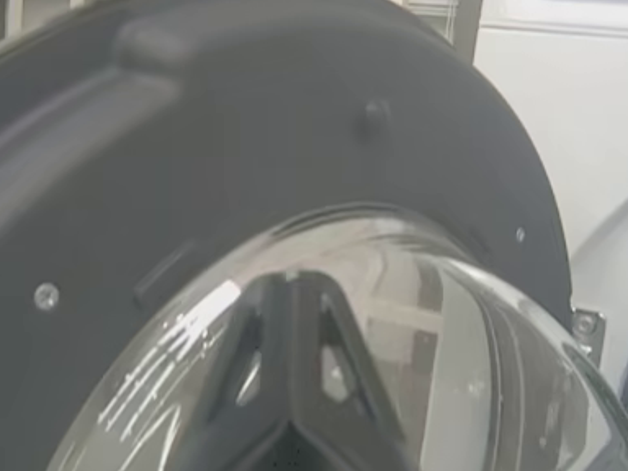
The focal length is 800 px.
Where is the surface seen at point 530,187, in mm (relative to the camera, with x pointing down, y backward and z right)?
(-25, -417, 114)

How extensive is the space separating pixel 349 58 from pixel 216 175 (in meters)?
0.072

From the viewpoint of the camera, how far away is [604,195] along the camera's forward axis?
50.7cm

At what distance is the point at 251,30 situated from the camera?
0.858 ft

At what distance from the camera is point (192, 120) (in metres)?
0.249

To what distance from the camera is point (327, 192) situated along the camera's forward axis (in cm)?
28.9

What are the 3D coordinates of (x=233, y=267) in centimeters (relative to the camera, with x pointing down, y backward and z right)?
(1.1, -26.6, -2.6)

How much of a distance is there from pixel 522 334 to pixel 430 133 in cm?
9.0

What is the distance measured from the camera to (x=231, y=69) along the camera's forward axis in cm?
25.7

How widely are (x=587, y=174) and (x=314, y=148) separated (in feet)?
0.940

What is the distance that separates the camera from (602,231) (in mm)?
517

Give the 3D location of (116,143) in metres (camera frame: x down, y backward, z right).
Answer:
(-0.027, -0.233, -0.057)

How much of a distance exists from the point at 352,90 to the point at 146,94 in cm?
8.5

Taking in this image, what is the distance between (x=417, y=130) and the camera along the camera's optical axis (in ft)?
1.063

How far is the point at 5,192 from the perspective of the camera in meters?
0.216

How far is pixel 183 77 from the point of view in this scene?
0.245m
